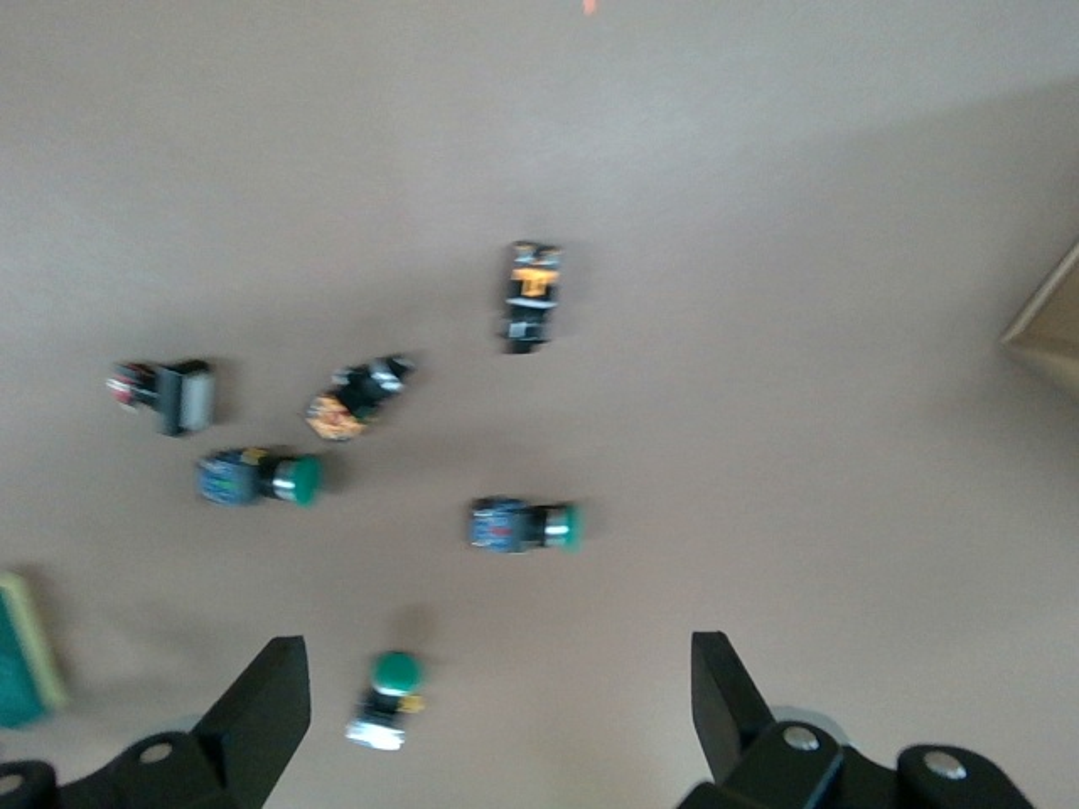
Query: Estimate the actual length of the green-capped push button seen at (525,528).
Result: Roughly 85 mm at its longest.
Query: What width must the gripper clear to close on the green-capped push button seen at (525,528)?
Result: Probably around 39 mm.
